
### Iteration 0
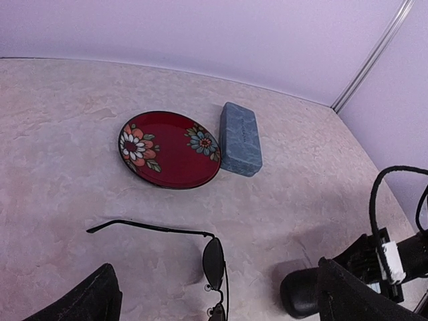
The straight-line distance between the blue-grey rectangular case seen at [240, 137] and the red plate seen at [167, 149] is 12.5 centimetres.
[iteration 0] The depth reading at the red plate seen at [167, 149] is 35.8 centimetres.

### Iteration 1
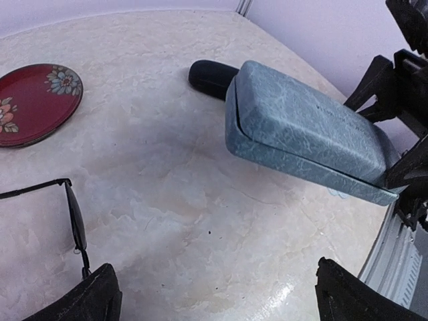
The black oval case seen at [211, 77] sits 34.3 centimetres from the camera.
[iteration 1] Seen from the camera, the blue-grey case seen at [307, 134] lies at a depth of 11.6 centimetres.

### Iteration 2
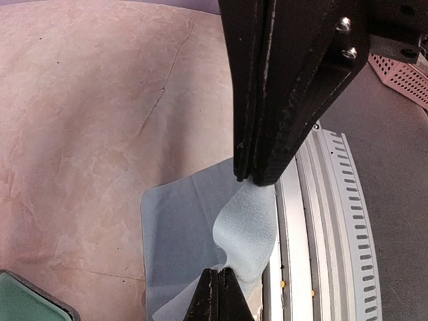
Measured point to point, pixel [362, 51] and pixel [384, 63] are 51.2 centimetres apart.
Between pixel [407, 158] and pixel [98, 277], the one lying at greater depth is pixel [407, 158].
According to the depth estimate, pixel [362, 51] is 7.5 centimetres from the camera.
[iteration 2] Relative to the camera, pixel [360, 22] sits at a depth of 6.2 centimetres.
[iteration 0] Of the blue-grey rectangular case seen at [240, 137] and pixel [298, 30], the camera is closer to the blue-grey rectangular case seen at [240, 137].
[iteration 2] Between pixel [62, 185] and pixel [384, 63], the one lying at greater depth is pixel [384, 63].
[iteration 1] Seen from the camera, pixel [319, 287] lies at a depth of 9.2 centimetres.
